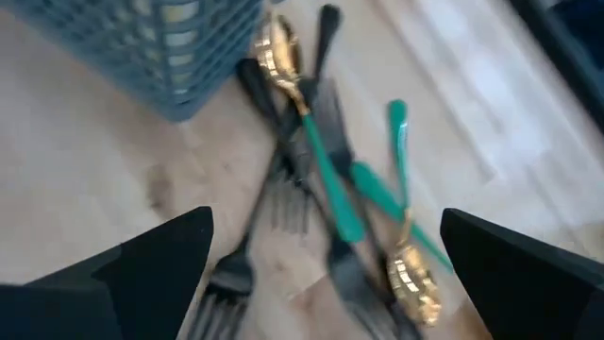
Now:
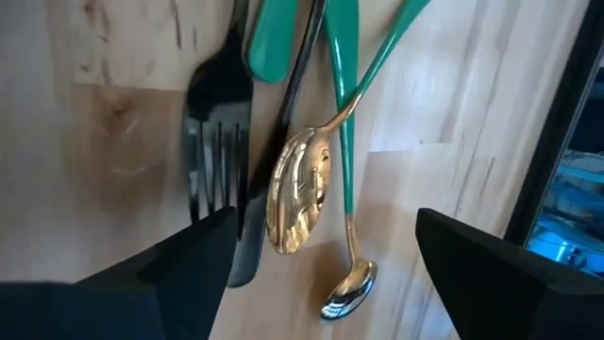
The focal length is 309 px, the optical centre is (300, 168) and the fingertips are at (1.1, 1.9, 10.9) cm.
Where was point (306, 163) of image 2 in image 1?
[408, 269]
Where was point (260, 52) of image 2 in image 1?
[346, 229]
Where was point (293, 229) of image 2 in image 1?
[423, 308]
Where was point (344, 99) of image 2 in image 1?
[399, 214]
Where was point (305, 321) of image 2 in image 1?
out of view
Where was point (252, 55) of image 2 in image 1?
[344, 234]
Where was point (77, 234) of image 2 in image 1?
out of view
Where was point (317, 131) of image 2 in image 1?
[400, 246]
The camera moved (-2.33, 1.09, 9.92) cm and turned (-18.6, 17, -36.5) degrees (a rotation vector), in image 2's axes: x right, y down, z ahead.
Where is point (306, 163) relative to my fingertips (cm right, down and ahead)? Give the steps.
Match in image 1: (408, 269)
Lens distortion: small
Without the rotation = (408, 269) rotated by (18.6, -17, 36.5) degrees = (271, 182)
Shift in x = 271 - 306 = -35 px
Pixels from centre = 271 - 300 = -29 px
Depth = (focal length * move right - pixels from centre * move ahead) / shift = (309 * (-2.33) - (-29) * 9.92) / (-35) = (-719.97 - (-287.68)) / (-35) = -432.29 / (-35) = 12.4 cm
Right of the camera = (x - centre x) * depth / focal length = (306 - 300) * 12.4 / 309 = 0.2 cm
Down from the camera = (y - centre y) * depth / focal length = (163 - 168) * 12.4 / 309 = -0.2 cm
From the fingertips = (right, down, depth) - fingertips = (0.2, -0.2, 12.4) - (1.1, 1.9, 10.9) = (-0.9, -2.1, 1.5) cm
Between the fingers? no
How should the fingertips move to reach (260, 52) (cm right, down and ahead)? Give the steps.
Match in image 1: (346, 229)
Lens distortion: small
Without the rotation = (346, 229) rotated by (18.6, -17, 36.5) degrees = (245, 120)
Shift in y = 120 - 52 = 68 px
Pixels from centre = 120 - 168 = -48 px
Depth = (focal length * move down - pixels from centre * move ahead) / shift = (309 * 1.09 - (-48) * 9.92) / 68 = (336.81 - (-476.16)) / 68 = 812.97 / 68 = 12.0 cm
Right of the camera = (x - centre x) * depth / focal length = (260 - 300) * 12.0 / 309 = -1.6 cm
Down from the camera = (y - centre y) * depth / focal length = (52 - 168) * 12.0 / 309 = -4.5 cm
From the fingertips = (right, down, depth) - fingertips = (-1.6, -4.5, 12.0) - (1.1, 1.9, 10.9) = (-2.7, -6.4, 1.1) cm
Between the fingers? no
